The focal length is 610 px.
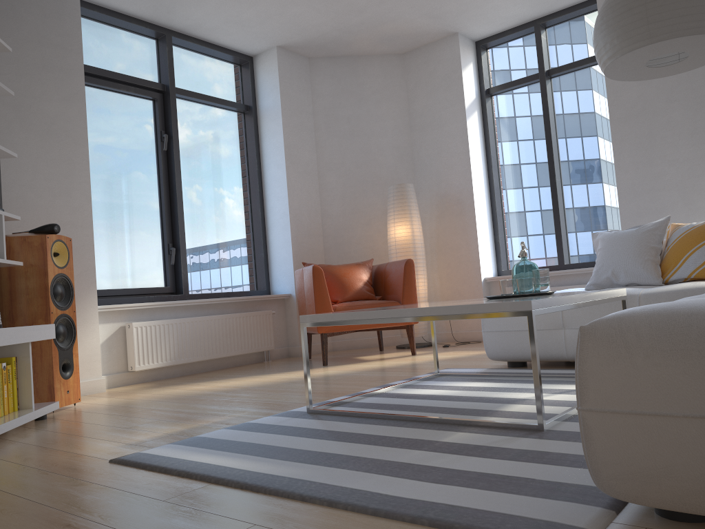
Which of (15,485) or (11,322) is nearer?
(15,485)

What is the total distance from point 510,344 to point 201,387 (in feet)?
6.61

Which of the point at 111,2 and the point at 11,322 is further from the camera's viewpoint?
the point at 111,2

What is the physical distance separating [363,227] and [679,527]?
16.7 ft

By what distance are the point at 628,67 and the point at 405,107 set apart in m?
3.63

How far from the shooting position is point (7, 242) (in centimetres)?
347

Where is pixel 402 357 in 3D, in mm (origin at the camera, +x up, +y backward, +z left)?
(-750, -4943, -404)

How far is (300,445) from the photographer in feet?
6.86

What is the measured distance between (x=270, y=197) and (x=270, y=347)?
148cm

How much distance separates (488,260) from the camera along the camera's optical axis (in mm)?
5952

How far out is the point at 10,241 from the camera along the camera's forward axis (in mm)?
3470

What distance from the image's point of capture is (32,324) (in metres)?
3.43

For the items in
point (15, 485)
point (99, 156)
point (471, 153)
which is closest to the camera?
point (15, 485)

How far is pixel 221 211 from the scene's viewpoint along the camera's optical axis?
5781mm

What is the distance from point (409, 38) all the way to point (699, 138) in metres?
2.78

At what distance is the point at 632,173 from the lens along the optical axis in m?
4.94

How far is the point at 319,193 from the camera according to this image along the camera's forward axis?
243 inches

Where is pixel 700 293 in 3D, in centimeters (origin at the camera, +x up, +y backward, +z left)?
(-14, -303, -173)

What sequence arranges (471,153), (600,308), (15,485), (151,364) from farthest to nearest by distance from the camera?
1. (471,153)
2. (151,364)
3. (600,308)
4. (15,485)

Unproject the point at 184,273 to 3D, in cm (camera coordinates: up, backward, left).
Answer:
(-7, -525, 144)

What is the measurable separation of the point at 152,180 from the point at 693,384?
4831 mm

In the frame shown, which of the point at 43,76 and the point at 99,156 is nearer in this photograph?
the point at 43,76

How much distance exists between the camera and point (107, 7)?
16.1 ft
